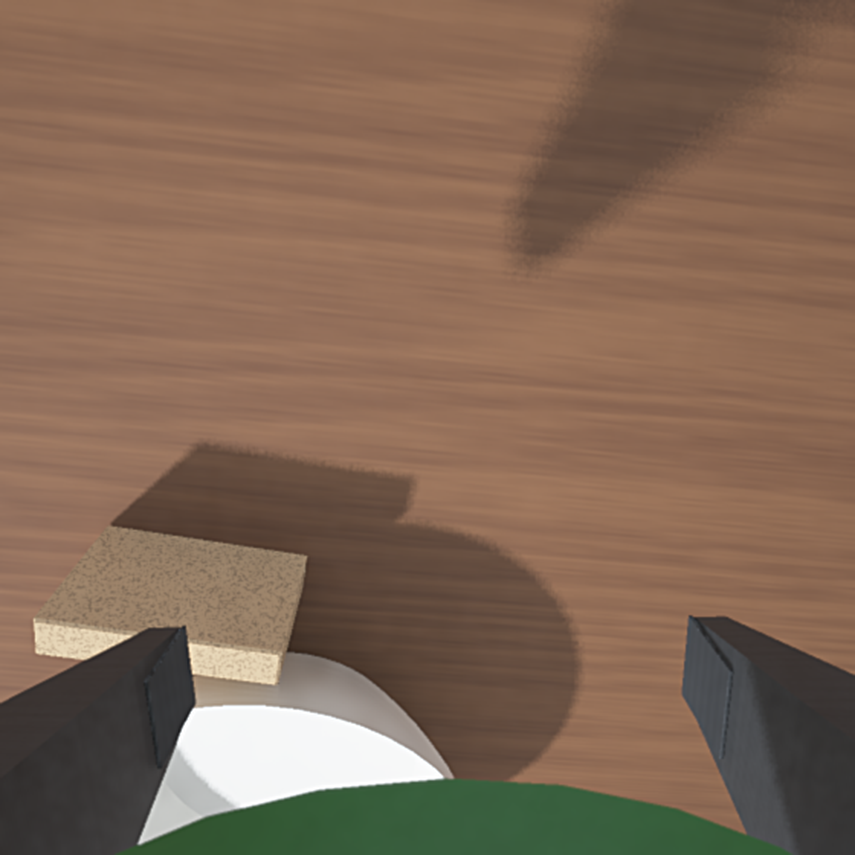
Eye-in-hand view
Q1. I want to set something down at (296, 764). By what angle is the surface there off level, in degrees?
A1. 0°

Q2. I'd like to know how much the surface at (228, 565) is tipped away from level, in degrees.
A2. 90°

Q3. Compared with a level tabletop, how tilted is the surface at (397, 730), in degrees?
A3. 70°

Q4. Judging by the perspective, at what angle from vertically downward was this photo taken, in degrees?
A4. 24°

